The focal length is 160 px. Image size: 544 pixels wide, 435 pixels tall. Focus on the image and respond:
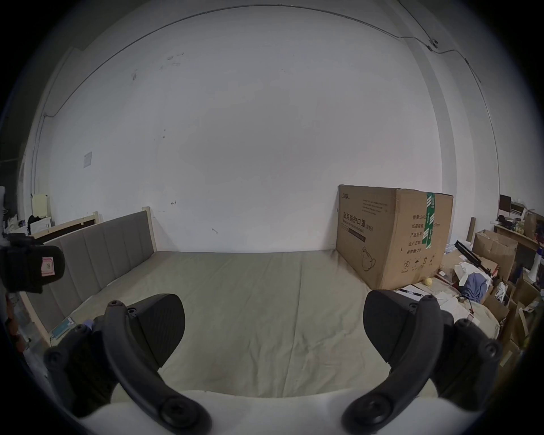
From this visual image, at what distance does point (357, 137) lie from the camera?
1025 millimetres

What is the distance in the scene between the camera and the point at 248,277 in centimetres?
82.1

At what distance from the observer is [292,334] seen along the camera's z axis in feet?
1.471

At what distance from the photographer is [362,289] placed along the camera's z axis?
0.653m

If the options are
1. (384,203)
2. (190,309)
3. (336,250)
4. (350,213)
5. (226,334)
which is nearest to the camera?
(226,334)

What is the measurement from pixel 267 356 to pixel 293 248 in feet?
2.821

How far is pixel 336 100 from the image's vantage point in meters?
0.961

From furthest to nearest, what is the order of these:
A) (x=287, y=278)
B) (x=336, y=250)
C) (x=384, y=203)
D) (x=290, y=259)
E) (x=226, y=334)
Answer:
(x=336, y=250) > (x=290, y=259) > (x=287, y=278) > (x=384, y=203) > (x=226, y=334)

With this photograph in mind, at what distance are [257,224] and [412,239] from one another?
95.5 cm

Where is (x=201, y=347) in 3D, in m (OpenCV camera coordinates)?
(-0.225, 0.412, 0.370)

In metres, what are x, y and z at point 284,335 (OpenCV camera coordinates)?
(0.044, 0.392, 0.446)

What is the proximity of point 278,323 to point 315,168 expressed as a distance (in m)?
0.969

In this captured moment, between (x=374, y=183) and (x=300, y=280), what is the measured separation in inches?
37.52

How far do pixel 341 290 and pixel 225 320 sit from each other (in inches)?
20.83

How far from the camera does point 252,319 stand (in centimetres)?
52.4

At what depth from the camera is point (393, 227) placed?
543 mm

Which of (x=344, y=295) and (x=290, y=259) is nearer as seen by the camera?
(x=344, y=295)

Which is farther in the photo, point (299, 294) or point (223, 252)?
point (223, 252)

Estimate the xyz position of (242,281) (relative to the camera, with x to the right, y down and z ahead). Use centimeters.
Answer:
(-15.0, 32.9, 78.2)

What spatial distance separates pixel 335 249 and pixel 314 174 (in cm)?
59.6

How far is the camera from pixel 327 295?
649mm

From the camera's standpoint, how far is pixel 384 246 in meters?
0.594
